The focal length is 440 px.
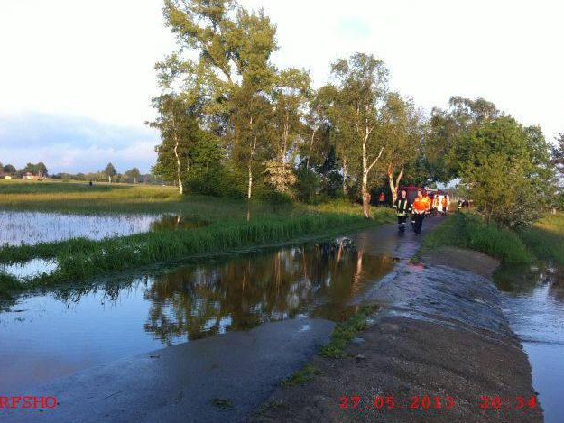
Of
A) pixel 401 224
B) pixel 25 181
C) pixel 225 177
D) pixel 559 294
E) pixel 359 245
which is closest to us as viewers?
pixel 559 294

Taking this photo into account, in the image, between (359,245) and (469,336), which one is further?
(359,245)

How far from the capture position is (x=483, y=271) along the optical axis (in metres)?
15.5

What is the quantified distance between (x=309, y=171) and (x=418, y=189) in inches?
557

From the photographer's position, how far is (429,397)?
501 cm

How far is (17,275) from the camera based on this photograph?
33.2 feet

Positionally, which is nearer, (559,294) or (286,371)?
(286,371)

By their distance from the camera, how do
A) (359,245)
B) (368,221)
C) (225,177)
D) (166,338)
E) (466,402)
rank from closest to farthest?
1. (466,402)
2. (166,338)
3. (359,245)
4. (368,221)
5. (225,177)

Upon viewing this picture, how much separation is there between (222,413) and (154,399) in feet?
2.70

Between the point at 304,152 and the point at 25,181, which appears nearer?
the point at 304,152

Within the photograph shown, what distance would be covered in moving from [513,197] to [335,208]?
1540cm

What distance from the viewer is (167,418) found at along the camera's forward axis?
4.37 m

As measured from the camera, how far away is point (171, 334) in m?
7.28

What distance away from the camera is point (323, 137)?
169 ft

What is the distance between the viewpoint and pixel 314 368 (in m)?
5.45

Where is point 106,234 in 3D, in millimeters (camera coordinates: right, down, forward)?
(-6718, 862, 17114)

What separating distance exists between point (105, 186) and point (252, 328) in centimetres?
6722

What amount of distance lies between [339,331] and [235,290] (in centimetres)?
381

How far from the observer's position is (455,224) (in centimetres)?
3396

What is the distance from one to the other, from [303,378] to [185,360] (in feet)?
5.69

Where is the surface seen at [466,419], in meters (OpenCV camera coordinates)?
(1.97, 2.23, 4.68)

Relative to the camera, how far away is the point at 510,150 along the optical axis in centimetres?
3823

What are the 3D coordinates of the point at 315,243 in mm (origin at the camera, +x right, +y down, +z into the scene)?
(1477, 1393, 19480)
